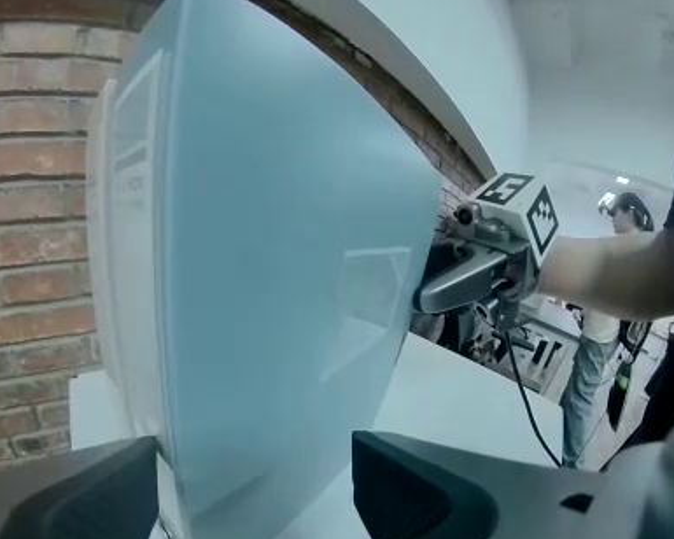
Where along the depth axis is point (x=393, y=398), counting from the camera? I'd estimate 429 mm.
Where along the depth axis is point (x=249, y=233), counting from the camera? I'd estimate 65 mm.
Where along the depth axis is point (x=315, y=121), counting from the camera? I'd estimate 77 mm.
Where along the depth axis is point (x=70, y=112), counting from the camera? I'd estimate 214 mm.
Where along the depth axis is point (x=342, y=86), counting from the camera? I'd estimate 84 mm.
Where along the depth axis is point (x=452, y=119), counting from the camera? I'd estimate 877 mm.
